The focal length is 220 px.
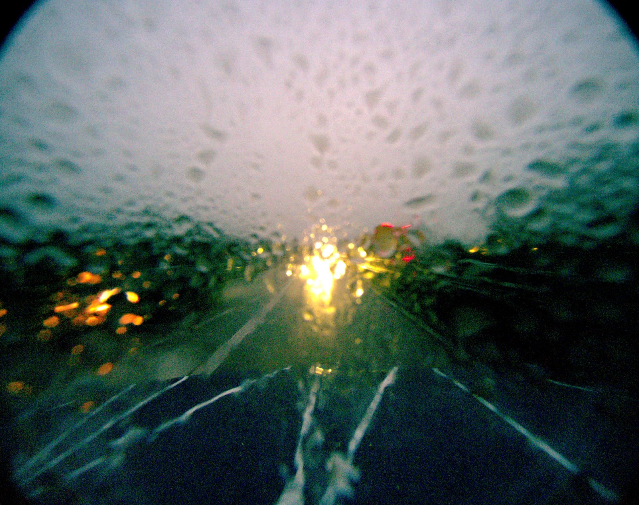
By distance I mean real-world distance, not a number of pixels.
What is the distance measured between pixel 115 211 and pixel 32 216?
152 inches

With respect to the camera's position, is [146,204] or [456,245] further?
[146,204]

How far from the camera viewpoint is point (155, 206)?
60083 millimetres

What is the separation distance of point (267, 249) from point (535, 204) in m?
65.6

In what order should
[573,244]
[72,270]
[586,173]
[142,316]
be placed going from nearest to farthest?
[142,316]
[72,270]
[573,244]
[586,173]

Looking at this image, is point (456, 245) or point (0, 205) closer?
point (0, 205)

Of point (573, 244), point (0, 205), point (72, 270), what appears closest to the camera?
point (72, 270)

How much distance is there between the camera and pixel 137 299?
5513 millimetres

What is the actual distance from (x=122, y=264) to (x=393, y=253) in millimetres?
19207

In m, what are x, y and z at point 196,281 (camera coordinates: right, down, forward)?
(-4.09, 0.89, 7.39)

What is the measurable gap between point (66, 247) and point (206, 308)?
8.27 m

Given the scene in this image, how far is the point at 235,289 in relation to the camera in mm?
11396

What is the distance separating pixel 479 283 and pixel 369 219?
15.9 meters

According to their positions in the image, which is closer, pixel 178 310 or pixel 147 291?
pixel 147 291

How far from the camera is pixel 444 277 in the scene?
18.4ft

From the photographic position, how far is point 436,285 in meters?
6.37

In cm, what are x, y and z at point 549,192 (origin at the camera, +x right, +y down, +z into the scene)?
(3833, -1054, 3765)

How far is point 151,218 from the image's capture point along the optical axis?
62300 millimetres

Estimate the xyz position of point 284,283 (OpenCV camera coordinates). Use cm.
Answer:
(-210, 161, 1287)

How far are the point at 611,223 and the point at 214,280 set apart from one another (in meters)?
38.8

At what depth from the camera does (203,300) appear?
7412 mm

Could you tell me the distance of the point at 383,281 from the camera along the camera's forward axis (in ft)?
35.6

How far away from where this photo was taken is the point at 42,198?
13163 millimetres
